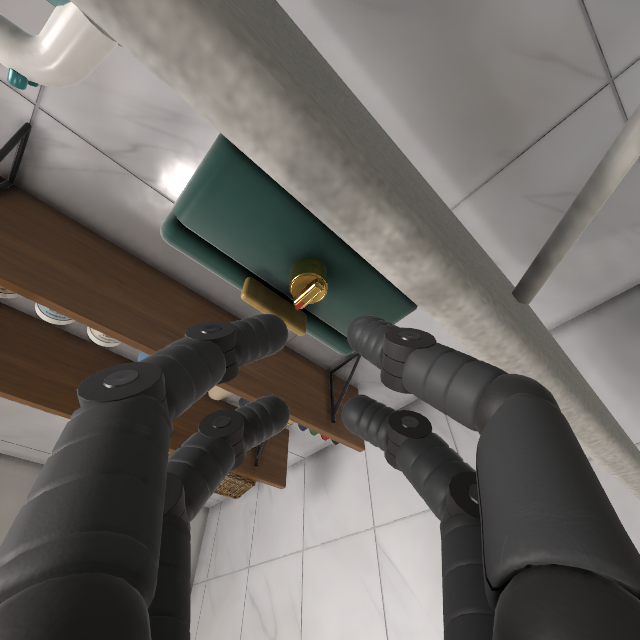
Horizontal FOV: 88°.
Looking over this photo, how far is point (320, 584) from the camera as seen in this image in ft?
3.098

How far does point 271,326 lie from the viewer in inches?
4.62

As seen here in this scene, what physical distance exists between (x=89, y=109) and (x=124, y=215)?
0.552 feet

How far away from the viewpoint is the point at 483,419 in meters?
0.078

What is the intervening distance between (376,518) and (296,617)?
37.9 centimetres

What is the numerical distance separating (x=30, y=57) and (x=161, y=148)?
0.982 feet

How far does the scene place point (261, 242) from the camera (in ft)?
0.501

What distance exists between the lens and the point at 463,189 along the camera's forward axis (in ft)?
1.918

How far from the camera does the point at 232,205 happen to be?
0.462 ft

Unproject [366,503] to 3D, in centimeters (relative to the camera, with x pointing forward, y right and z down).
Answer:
(96.7, 13.7, 54.0)

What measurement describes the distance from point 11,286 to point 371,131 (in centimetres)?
55.2

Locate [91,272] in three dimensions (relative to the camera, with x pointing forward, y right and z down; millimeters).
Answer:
(575, -400, -83)

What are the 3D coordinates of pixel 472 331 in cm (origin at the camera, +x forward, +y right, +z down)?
(17.6, 8.2, 0.6)

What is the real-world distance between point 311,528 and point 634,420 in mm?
913

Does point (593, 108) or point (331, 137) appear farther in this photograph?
point (593, 108)

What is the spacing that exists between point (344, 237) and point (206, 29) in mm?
79

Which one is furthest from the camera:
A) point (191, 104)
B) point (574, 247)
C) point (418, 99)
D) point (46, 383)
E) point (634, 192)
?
point (46, 383)

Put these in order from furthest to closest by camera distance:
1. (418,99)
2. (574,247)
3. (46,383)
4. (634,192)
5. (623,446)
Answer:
(46,383) > (574,247) > (634,192) > (418,99) > (623,446)

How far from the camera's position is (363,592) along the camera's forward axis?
2.756ft

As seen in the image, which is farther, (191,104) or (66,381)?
(66,381)

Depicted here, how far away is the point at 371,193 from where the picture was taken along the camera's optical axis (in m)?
0.127

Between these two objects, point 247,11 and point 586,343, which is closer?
point 247,11

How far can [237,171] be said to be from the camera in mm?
131
